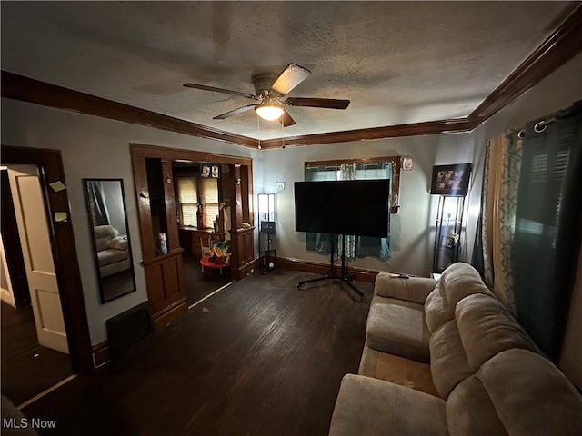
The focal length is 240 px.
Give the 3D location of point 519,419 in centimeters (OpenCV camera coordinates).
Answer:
(87, 76, 90)

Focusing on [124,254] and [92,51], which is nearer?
[92,51]

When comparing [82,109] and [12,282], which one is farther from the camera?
[12,282]

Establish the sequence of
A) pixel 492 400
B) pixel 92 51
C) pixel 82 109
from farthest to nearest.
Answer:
pixel 82 109 > pixel 92 51 > pixel 492 400

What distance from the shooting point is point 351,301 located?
3361mm

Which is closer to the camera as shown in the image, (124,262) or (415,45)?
(415,45)

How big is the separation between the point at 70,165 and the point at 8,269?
2675mm

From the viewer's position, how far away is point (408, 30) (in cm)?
126

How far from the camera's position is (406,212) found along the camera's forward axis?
363 centimetres

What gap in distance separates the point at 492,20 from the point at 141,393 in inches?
133

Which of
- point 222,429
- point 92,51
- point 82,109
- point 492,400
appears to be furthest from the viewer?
point 82,109

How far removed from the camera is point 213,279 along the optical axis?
167 inches

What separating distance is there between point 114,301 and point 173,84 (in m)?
2.13

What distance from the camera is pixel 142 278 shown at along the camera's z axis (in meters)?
2.64

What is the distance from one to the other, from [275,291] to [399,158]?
9.06ft

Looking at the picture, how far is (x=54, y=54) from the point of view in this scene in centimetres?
140

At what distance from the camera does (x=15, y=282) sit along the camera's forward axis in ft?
10.8

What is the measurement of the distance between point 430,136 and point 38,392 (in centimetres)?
500

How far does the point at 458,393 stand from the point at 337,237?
292 cm

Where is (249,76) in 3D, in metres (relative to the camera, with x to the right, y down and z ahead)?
(-0.31, -1.04, 1.75)

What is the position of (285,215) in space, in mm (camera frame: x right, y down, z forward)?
(-112, -43, 4520)

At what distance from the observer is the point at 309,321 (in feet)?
9.54

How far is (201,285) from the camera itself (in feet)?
13.1
